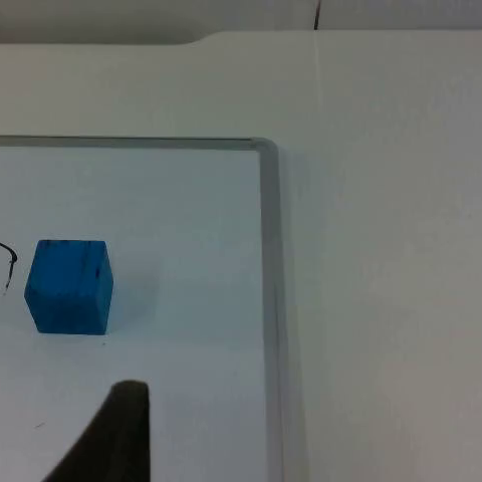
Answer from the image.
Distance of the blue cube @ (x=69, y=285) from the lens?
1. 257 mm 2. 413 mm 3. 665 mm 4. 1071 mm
2
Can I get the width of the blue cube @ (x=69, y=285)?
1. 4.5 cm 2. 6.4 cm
2
